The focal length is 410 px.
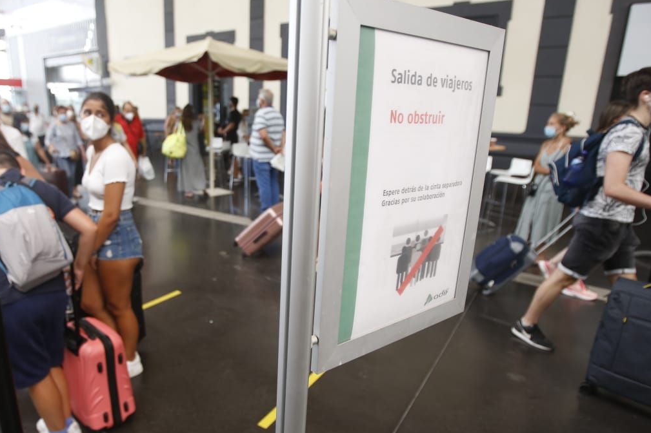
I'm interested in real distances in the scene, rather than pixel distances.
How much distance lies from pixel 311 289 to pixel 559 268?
2.74m

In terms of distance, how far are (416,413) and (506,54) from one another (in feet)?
25.7

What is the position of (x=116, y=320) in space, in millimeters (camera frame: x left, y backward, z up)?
(1276, -2350, -635)

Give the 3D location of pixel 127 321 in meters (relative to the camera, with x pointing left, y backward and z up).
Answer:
(1.20, -2.34, -0.63)

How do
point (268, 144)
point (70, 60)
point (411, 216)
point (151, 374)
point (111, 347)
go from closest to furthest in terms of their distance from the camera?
1. point (411, 216)
2. point (111, 347)
3. point (151, 374)
4. point (268, 144)
5. point (70, 60)

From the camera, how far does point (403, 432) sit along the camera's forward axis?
2234 mm

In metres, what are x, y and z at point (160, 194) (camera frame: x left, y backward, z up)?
(3.29, -7.86, 0.42)

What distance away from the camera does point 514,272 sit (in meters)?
3.88

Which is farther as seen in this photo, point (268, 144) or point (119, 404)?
point (268, 144)

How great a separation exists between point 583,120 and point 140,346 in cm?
826

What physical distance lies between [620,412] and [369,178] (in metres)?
2.64

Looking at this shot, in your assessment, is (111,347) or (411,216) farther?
(111,347)

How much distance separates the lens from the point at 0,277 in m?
1.51

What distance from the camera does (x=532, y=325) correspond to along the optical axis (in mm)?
3241

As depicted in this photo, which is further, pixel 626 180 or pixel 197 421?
pixel 626 180

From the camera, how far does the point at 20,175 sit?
1.62 m

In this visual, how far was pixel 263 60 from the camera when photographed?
6610 millimetres

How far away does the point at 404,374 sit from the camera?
2.77 meters

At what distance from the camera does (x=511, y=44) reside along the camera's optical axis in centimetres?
828

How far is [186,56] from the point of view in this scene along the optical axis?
19.4 ft

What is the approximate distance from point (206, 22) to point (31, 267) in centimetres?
1154

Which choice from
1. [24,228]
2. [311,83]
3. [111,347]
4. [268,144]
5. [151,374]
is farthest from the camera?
[268,144]

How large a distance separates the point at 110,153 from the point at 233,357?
5.10ft
